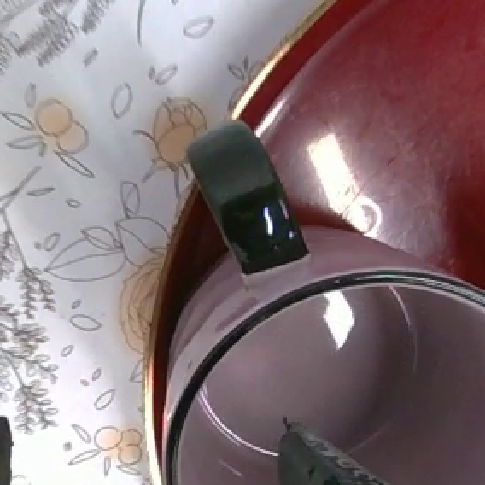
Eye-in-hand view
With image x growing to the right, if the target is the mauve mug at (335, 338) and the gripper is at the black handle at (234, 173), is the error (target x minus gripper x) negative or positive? positive
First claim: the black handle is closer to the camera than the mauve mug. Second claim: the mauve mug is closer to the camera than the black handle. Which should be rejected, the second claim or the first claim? the second claim
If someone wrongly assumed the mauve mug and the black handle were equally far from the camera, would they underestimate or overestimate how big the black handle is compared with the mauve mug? overestimate
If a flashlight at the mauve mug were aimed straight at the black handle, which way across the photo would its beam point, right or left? left
